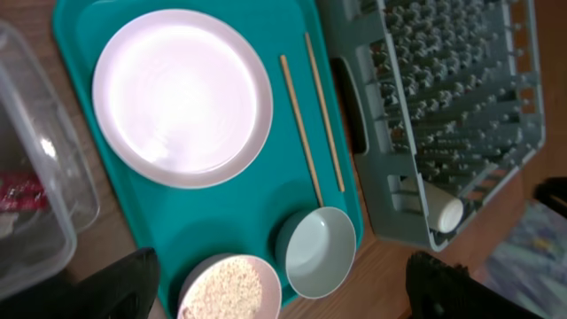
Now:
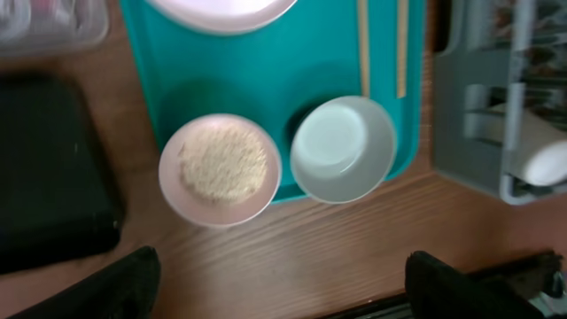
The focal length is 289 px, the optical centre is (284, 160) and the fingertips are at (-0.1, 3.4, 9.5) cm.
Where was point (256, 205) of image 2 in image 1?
out of view
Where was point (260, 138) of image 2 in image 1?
[250, 261]
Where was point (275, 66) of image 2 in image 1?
[250, 197]
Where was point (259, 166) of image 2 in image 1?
[255, 286]
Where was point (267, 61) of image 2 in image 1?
[244, 195]
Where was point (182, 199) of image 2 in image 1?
out of view
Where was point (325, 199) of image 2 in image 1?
[316, 295]
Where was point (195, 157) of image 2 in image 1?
[196, 300]
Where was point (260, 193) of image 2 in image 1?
[262, 311]
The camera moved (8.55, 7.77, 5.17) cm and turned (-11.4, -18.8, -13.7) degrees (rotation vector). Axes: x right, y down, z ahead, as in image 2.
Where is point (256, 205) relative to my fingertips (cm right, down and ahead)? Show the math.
Same point in image 1: out of view, so can't triangulate
Depth ≈ 31.5 cm
Right of the camera = (x − centre x) × depth / focal length = (256 − 284) × 31.5 / 289 = -3.1 cm
Down from the camera = (y − centre y) × depth / focal length = (205 − 160) × 31.5 / 289 = 4.9 cm
Offset = (right, down, depth) − fingertips = (-3.1, 4.9, 31.5) − (-0.1, 3.4, 9.5) = (-3.0, 1.5, 22.0) cm
Between the fingers? no
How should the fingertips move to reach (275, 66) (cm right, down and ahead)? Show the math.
Same point in image 1: (250, 197)
Lens distortion: small
With the camera's turn undone = (250, 197) rotated by (11.4, 18.8, 13.7) degrees = (344, 142)
Disparity in y = 142 − 66 = 76 px
Pixels from centre = 142 − 160 = -18 px
Depth = (focal length × move down − pixels from centre × move ahead) / disparity = (289 × 7.77 − (-18) × 5.17) / 76 = (2245.53 − (-93.06)) / 76 = 2338.59 / 76 = 30.8 cm
Right of the camera = (x − centre x) × depth / focal length = (275 − 284) × 30.8 / 289 = -1.0 cm
Down from the camera = (y − centre y) × depth / focal length = (66 − 160) × 30.8 / 289 = -10.0 cm
Offset = (right, down, depth) − fingertips = (-1.0, -10.0, 30.8) − (-0.1, 3.4, 9.5) = (-0.9, -13.4, 21.3) cm
Between the fingers? no
